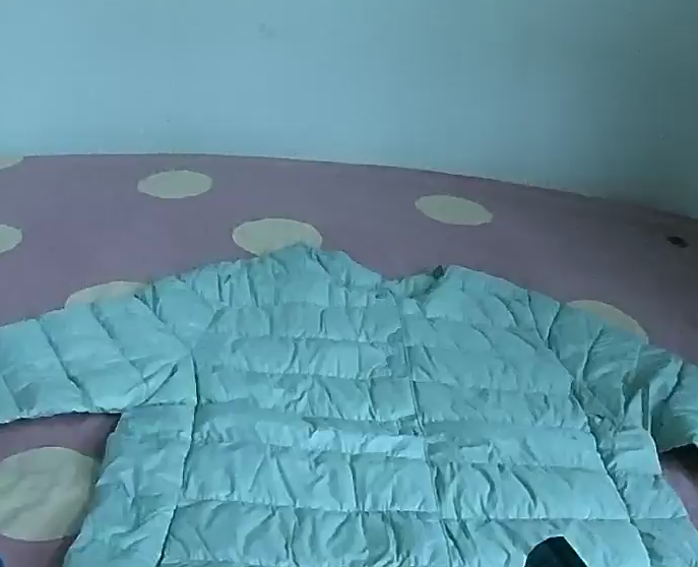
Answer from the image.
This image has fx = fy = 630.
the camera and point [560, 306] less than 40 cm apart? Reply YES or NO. NO
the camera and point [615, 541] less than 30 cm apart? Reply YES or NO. NO
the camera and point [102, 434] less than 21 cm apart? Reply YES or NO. NO
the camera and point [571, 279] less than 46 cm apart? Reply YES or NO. NO
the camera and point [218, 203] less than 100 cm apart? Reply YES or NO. YES
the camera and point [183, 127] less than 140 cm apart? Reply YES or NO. YES
